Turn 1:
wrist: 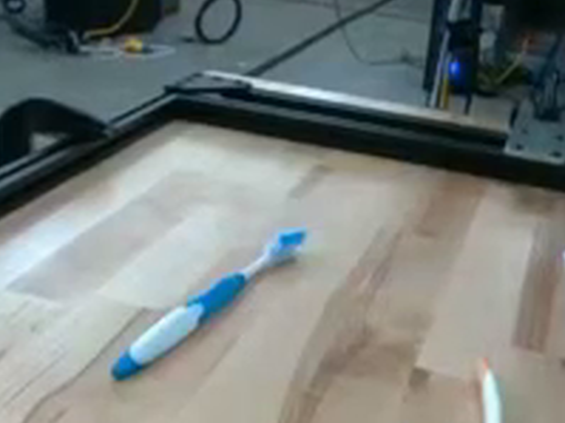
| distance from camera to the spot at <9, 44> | 3.05 m |
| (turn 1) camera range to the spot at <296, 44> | 3.22 m |
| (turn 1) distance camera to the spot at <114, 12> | 3.44 m |
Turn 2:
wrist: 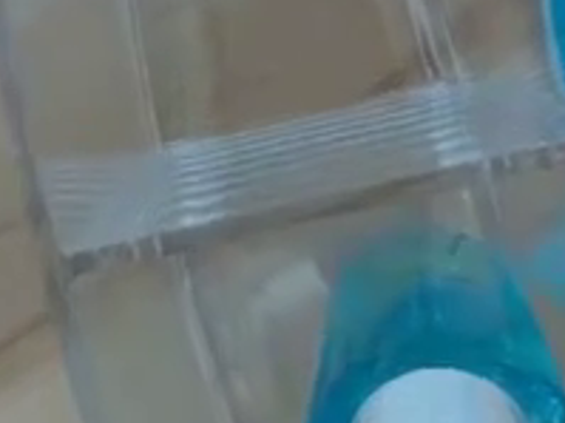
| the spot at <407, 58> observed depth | 0.18 m |
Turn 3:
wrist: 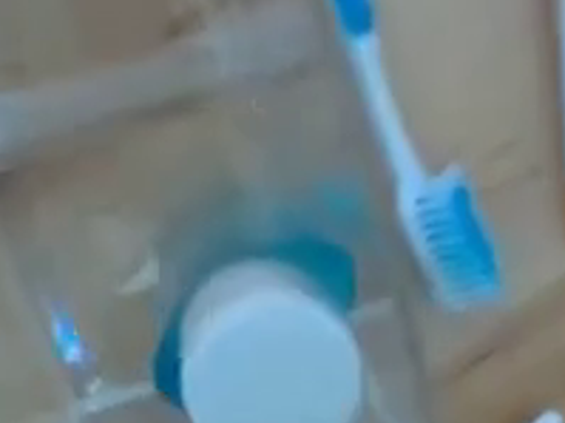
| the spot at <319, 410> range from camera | 0.17 m |
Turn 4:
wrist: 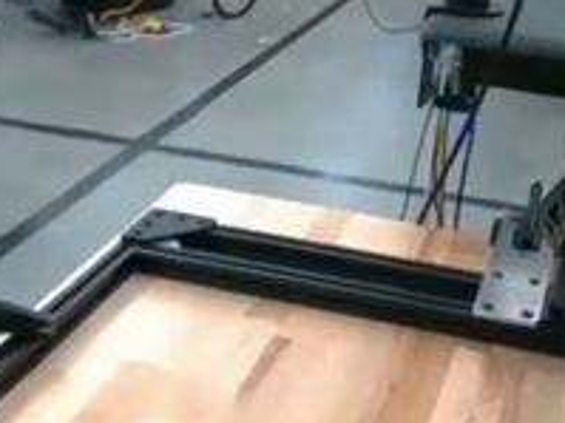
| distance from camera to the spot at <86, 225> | 2.67 m |
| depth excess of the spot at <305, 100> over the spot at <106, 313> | 2.98 m |
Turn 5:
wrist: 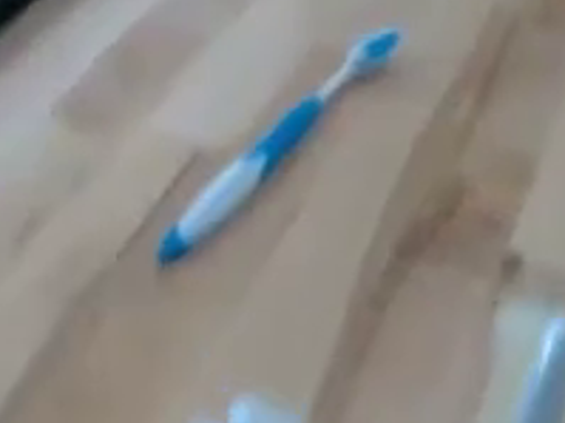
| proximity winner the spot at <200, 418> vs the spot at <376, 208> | the spot at <200, 418> |
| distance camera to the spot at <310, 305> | 0.36 m |
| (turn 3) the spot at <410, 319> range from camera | 0.22 m |
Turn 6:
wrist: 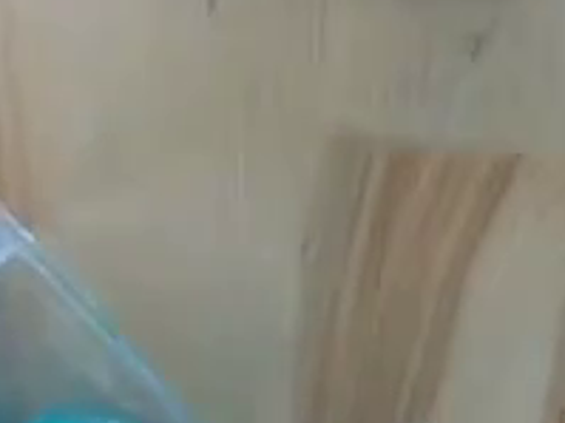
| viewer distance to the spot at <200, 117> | 0.15 m |
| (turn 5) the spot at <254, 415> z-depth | 0.32 m |
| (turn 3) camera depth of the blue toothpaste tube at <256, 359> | 0.16 m |
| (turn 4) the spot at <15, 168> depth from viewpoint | 3.00 m |
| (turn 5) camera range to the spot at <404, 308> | 0.36 m |
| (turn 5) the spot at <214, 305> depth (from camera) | 0.36 m |
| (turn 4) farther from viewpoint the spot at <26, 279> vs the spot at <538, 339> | the spot at <26, 279> |
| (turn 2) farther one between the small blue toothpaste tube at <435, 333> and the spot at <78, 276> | the spot at <78, 276> |
